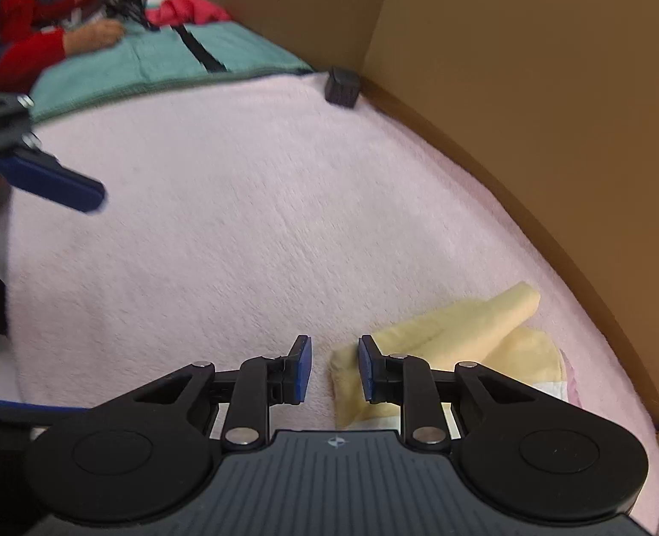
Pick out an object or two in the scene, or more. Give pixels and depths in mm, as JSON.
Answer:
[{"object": "cardboard wall", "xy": [541, 118], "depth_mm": 250}, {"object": "pink fleece blanket", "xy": [243, 229], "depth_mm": 219}]

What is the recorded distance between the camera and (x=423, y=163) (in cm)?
34.9

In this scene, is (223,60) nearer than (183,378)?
No

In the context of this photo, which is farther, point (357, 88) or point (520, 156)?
point (357, 88)

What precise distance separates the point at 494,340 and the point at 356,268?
0.10 m

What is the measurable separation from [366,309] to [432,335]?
0.156ft

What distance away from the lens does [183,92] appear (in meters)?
0.33

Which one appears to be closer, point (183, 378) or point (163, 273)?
point (183, 378)

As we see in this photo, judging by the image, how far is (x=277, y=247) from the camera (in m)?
0.22

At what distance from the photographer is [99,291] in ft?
0.53

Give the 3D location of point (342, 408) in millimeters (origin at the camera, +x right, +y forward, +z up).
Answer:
(6, 151, -71)

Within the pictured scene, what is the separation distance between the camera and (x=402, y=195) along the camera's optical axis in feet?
0.98

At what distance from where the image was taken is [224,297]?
0.606 ft

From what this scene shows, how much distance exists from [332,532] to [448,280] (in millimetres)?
226

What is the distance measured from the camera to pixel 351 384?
0.16 metres

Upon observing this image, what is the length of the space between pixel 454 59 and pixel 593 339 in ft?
1.17

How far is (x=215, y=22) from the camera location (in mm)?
605

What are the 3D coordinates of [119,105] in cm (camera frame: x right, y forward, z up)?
(-25.6, 28.9, 19.7)
